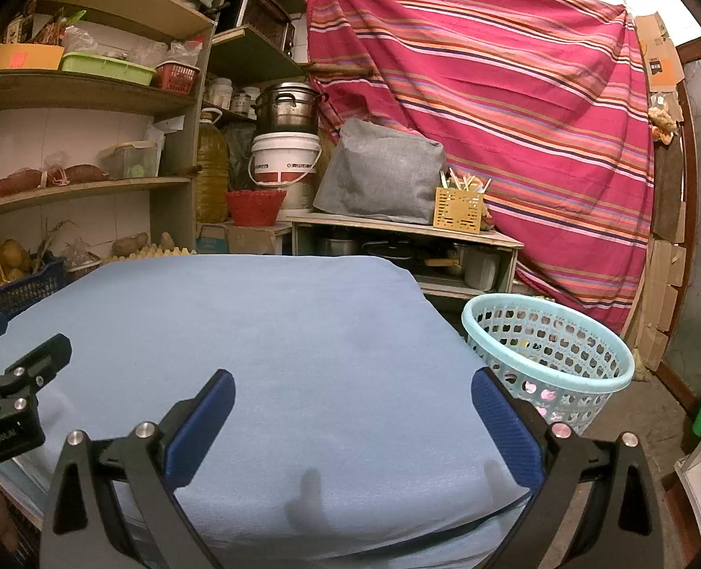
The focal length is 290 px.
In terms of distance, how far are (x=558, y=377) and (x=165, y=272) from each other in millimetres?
636

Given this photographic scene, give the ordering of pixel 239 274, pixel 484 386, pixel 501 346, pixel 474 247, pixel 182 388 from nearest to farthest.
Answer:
pixel 484 386, pixel 182 388, pixel 501 346, pixel 239 274, pixel 474 247

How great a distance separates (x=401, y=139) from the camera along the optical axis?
88.5 cm

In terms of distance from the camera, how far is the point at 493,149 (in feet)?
3.28

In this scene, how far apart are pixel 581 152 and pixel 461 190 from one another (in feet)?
2.53

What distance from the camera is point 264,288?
0.44m

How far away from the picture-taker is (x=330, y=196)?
110.5cm

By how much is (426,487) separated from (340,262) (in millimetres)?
514

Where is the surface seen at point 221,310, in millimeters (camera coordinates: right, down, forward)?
(-172, 35, 357)

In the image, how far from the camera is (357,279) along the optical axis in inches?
19.91

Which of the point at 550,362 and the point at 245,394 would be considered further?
the point at 550,362

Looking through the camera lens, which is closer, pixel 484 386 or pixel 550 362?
pixel 484 386

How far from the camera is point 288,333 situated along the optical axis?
0.31 metres

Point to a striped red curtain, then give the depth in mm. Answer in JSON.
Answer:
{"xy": [515, 119], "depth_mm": 952}

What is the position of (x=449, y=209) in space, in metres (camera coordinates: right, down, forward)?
(0.308, -0.232, 0.838)

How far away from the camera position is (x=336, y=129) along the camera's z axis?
1211mm

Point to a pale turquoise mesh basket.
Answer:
[550, 353]

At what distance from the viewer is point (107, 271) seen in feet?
1.62

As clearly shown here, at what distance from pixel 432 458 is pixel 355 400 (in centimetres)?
7.9
